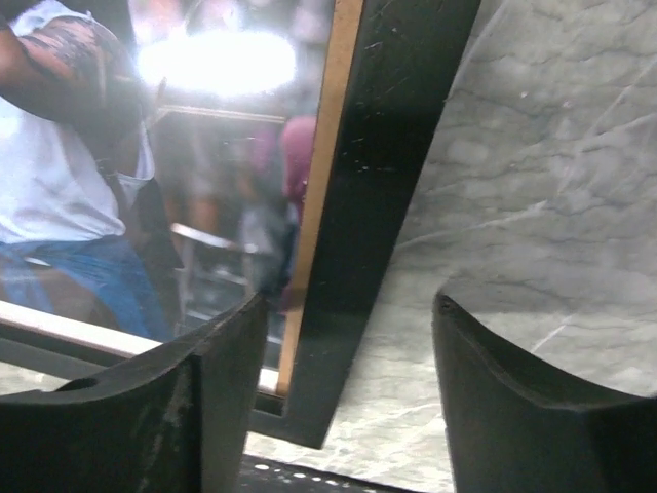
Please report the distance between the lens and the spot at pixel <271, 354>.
About 17.1 cm.

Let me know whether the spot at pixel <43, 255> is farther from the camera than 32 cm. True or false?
False.

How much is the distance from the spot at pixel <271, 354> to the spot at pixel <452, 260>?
About 7.8 cm.

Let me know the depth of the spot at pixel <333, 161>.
About 11.2 cm.

